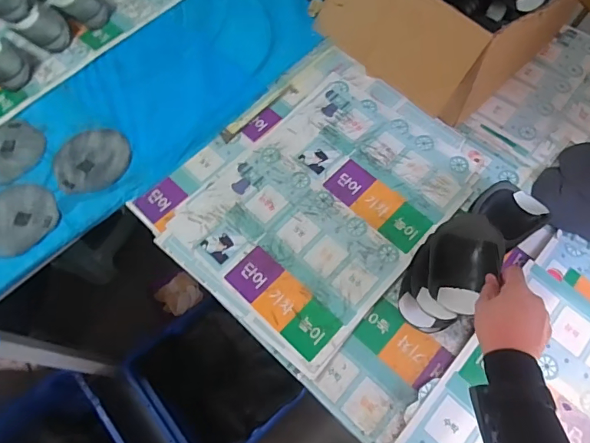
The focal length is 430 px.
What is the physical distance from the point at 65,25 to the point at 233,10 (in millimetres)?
417

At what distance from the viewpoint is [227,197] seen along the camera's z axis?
2.878 ft

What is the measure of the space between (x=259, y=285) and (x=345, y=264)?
162 mm

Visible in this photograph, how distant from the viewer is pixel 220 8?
1.140 metres

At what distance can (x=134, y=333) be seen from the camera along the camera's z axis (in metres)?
1.635

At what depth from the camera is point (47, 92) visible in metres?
1.059

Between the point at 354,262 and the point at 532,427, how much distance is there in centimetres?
41.5

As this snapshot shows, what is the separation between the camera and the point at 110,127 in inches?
38.65

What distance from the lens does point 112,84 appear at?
104.3 centimetres

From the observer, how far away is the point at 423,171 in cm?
86.2

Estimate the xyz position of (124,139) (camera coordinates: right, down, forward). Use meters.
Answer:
(-0.365, -0.179, 0.970)

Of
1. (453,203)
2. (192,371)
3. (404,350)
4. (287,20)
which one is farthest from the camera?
(192,371)

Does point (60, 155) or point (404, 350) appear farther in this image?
point (60, 155)

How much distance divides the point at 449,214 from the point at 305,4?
68.1cm

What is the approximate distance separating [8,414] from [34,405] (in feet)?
0.222

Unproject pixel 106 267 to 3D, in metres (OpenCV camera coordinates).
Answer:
(-0.670, 0.163, 1.625)

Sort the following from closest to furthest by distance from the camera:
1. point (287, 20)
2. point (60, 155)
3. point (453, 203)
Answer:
point (453, 203) < point (60, 155) < point (287, 20)

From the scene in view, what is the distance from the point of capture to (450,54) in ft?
2.449

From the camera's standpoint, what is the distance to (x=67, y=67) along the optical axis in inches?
42.70

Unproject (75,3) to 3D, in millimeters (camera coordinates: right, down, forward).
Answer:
(-561, -563, 1154)

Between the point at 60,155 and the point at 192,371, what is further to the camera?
the point at 192,371

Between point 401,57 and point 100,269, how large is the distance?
50.56 inches

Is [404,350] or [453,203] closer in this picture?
[404,350]
